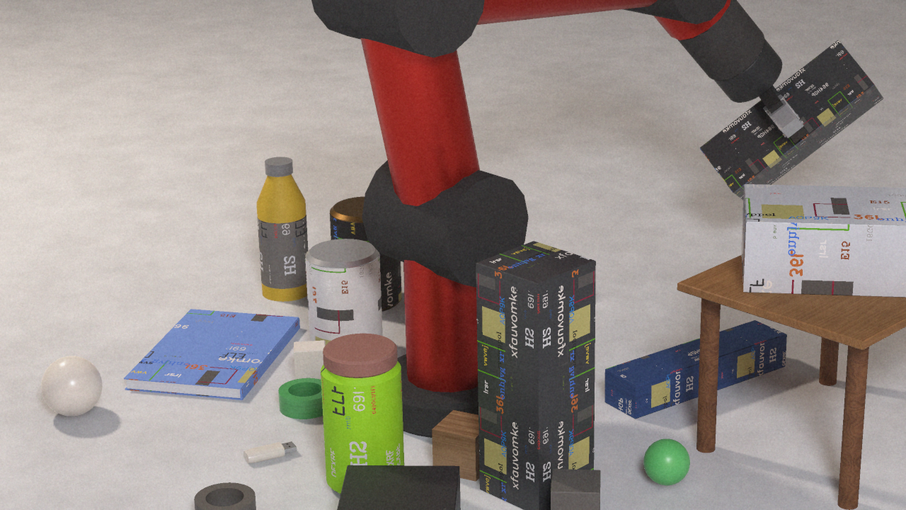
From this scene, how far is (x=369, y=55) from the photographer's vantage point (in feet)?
4.86

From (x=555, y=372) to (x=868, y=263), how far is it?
278 mm

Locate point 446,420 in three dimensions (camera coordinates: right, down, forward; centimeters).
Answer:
(-0.6, 14.5, 153.4)

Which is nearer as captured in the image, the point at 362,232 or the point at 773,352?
the point at 773,352

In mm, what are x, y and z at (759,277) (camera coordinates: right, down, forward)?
(258, 19, 1471)

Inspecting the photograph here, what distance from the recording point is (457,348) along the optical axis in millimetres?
1590

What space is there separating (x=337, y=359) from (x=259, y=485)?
15.2 centimetres

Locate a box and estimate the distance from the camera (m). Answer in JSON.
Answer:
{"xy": [534, 370], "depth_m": 1.411}

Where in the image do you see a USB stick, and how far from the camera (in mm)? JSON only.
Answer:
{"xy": [268, 452], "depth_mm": 1557}

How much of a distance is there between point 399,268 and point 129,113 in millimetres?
875

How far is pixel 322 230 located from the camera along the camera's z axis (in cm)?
211.7

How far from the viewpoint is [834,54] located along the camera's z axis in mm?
1876

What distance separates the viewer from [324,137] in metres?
2.48

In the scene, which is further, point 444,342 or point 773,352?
point 773,352

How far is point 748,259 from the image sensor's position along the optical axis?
146.7 cm

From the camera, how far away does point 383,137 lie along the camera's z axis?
1532mm

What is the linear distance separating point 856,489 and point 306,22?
6.202 feet

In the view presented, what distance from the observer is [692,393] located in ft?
5.43

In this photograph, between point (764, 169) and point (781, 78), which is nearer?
point (764, 169)
